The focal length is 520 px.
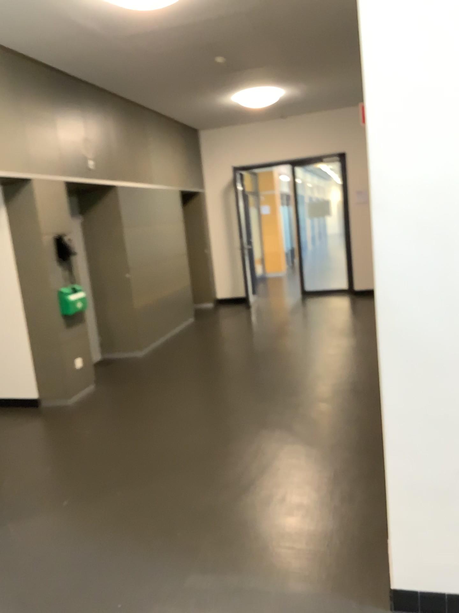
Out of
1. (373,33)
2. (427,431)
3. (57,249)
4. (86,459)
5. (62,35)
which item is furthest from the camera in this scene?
(57,249)

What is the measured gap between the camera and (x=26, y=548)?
265 cm

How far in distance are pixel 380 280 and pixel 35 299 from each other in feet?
11.9

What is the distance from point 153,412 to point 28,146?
249 centimetres

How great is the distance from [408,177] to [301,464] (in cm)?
205

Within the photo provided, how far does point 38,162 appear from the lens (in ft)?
14.7

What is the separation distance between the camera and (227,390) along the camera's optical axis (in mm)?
4684

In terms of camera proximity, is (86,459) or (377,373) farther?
(86,459)

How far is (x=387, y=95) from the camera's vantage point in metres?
1.68

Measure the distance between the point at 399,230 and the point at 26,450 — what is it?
3234mm

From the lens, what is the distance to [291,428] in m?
3.72

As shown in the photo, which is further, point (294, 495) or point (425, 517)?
point (294, 495)

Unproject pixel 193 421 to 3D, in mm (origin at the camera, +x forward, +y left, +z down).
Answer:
(4066, 274, 957)

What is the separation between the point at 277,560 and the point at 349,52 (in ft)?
14.7

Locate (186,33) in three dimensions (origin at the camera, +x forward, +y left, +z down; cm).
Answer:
(424, 34, -218)

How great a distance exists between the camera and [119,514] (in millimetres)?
2852

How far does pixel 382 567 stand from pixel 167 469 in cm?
153

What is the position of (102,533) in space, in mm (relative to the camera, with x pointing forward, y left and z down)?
(2693, 655, 1220)

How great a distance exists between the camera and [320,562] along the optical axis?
7.55ft

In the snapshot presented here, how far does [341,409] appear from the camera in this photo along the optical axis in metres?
3.97

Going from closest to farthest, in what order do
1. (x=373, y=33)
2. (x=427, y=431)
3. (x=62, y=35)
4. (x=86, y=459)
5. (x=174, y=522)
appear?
1. (x=373, y=33)
2. (x=427, y=431)
3. (x=174, y=522)
4. (x=86, y=459)
5. (x=62, y=35)

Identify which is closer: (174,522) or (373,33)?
(373,33)

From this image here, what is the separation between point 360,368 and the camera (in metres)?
4.82
